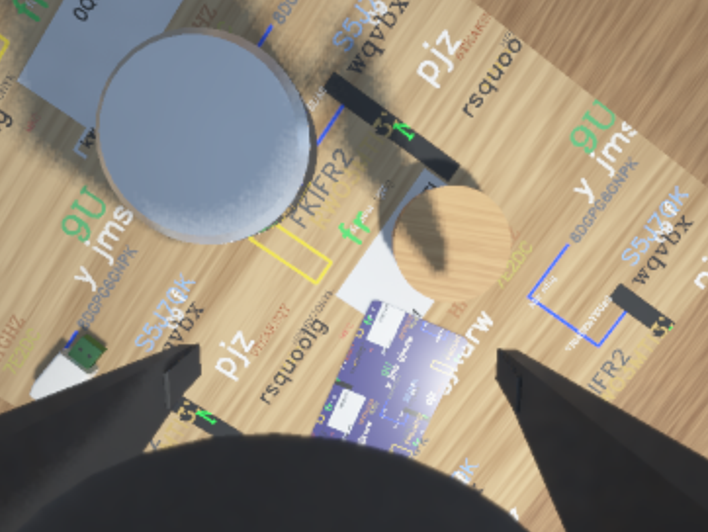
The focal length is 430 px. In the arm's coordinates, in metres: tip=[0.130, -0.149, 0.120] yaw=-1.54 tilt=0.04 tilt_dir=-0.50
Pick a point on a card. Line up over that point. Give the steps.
Card: pixel (390, 380)
Going straight down, the gripper lands at: (355, 311)
Offset right in the picture ≈ 0.018 m
Offset up in the picture ≈ -0.037 m
Picture right, in the arm's axes = (cos(yaw), sin(yaw)) = (cos(-1.54), sin(-1.54)) = (0.031, -1.000)
Picture up, in the arm's axes = (-sin(yaw), cos(yaw)) = (1.000, 0.031)
Move = offset right × picture right + offset up × picture up = 0.018 × (0.031, -1.000) + (-0.037) × (1.000, 0.031) = (-0.036, -0.019) m
Goal = tip + move = (0.130, -0.149) + (-0.036, -0.019) = (0.094, -0.168) m
Length of the move = √((-0.036)² + (-0.019)²) = 0.041 m
Lined up before moving (within 0.02 m)? 0.041 ≥ 0.02, so no
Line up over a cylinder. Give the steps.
Cylinder: pixel (450, 243)
Going straight down, the gripper lands at: (355, 311)
Offset right in the picture ≈ 0.042 m
Offset up in the picture ≈ 0.037 m
Picture right, in the arm's axes = (cos(yaw), sin(yaw)) = (cos(-1.54), sin(-1.54)) = (0.031, -1.000)
Picture up, in the arm's axes = (-sin(yaw), cos(yaw)) = (1.000, 0.031)
Move = offset right × picture right + offset up × picture up = 0.042 × (0.031, -1.000) + 0.037 × (1.000, 0.031) = (0.038, -0.041) m
Goal = tip + move = (0.130, -0.149) + (0.038, -0.041) = (0.168, -0.190) m
Length of the move = √(0.038² + (-0.041)²) = 0.056 m
Lined up before moving (within 0.02 m)? 0.056 ≥ 0.02, so no
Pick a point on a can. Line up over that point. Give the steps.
Can: pixel (206, 137)
Going straight down, the gripper lands at: (355, 311)
Offset right in the picture ≈ -0.059 m
Offset up in the picture ≈ 0.078 m
Picture right, in the arm's axes = (cos(yaw), sin(yaw)) = (cos(-1.54), sin(-1.54)) = (0.031, -1.000)
Picture up, in the arm's axes = (-sin(yaw), cos(yaw)) = (1.000, 0.031)
Move = offset right × picture right + offset up × picture up = -0.059 × (0.031, -1.000) + 0.078 × (1.000, 0.031) = (0.076, 0.061) m
Goal = tip + move = (0.130, -0.149) + (0.076, 0.061) = (0.206, -0.088) m
Length of the move = √(0.076² + 0.061²) = 0.097 m
Lined up before moving (within 0.02 m)? 0.097 ≥ 0.02, so no
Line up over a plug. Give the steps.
Plug: pixel (69, 368)
Going straight down, the gripper lands at: (355, 311)
Offset right in the picture ≈ -0.136 m
Offset up in the picture ≈ -0.028 m
Picture right, in the arm's axes = (cos(yaw), sin(yaw)) = (cos(-1.54), sin(-1.54)) = (0.031, -1.000)
Picture up, in the arm's axes = (-sin(yaw), cos(yaw)) = (1.000, 0.031)
Move = offset right × picture right + offset up × picture up = -0.136 × (0.031, -1.000) + (-0.028) × (1.000, 0.031) = (-0.032, 0.135) m
Goal = tip + move = (0.130, -0.149) + (-0.032, 0.135) = (0.098, -0.014) m
Length of the move = √((-0.032)² + 0.135²) = 0.139 m
Lined up before moving (within 0.02 m)? 0.139 ≥ 0.02, so no
